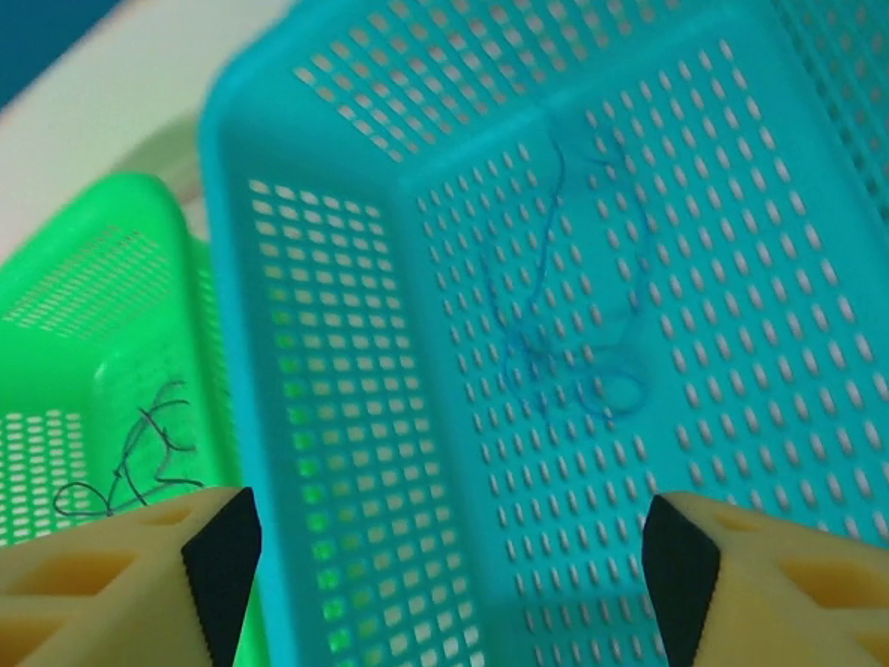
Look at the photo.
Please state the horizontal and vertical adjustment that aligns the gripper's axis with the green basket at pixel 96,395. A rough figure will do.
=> 10 inches left and 7 inches down
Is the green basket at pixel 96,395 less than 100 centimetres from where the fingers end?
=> yes
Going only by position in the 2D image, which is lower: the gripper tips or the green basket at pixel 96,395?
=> the gripper tips
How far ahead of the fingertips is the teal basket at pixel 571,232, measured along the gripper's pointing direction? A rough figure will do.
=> approximately 8 inches
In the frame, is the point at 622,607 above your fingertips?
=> no
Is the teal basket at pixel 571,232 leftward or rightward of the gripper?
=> right
